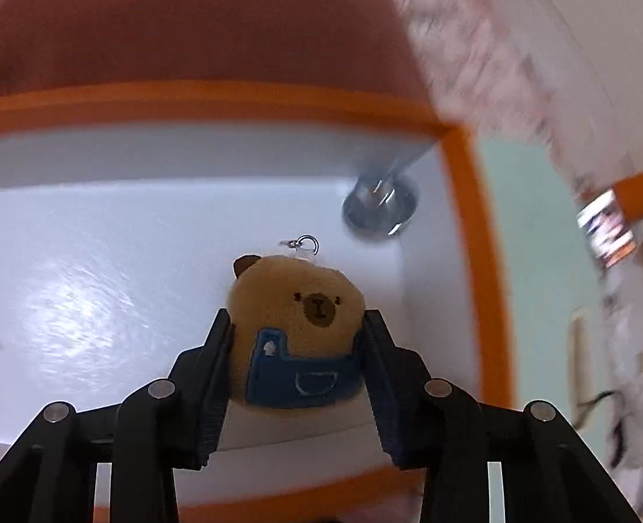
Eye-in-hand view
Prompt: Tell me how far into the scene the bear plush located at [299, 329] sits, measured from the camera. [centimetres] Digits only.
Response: 10.6

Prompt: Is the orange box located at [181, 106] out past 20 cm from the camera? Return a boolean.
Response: False

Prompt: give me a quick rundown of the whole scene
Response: Two black gripper fingers are on either side of a small tan plush in blue overalls, over a white-bottomed container with an orange rim. A shiny, clear or silvery round object sits in the container's corner. Outside it there's a reddish-brown surface at the top and a pale green one on the right, with blurry clutter beyond.

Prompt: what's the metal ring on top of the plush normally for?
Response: It's for attaching the plush to something like keys or a bag.

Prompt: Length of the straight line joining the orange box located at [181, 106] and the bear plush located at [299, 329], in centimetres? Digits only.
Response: 7.7

